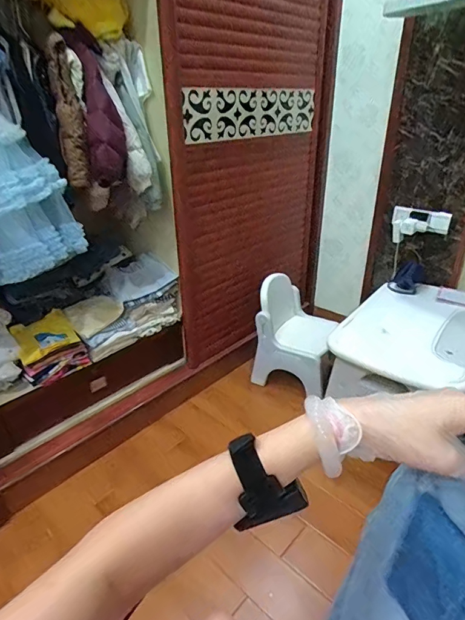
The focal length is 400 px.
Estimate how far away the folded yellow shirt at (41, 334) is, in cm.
143.8
